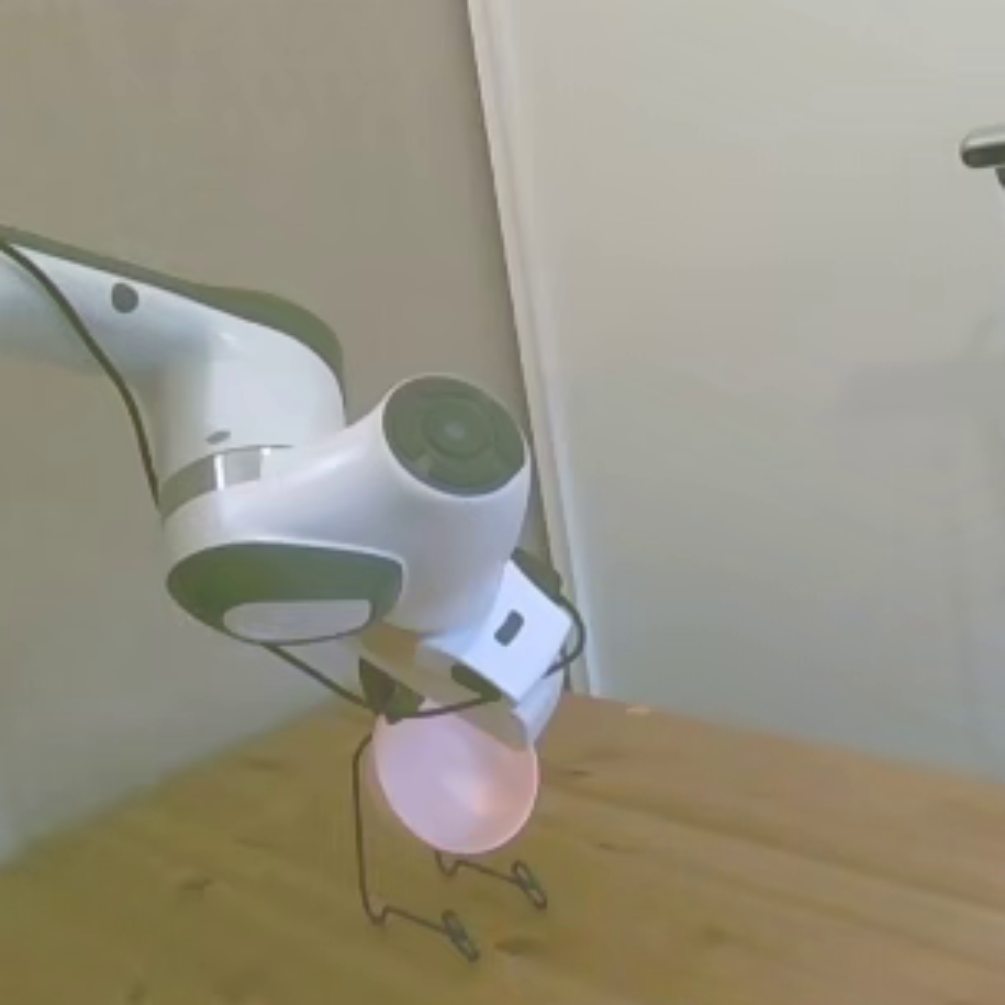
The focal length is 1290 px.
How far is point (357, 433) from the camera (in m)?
0.600
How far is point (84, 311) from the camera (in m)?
0.581
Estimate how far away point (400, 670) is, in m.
0.793
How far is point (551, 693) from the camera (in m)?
0.758
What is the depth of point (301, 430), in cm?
62.5
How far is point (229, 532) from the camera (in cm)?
58.9
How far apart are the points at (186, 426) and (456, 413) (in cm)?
13.3
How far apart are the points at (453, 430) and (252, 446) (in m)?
0.096
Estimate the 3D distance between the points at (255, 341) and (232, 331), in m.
0.012
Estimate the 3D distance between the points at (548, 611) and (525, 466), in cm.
14.1
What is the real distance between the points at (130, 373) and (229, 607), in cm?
13.2
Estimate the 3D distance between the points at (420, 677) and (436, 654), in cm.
8.7
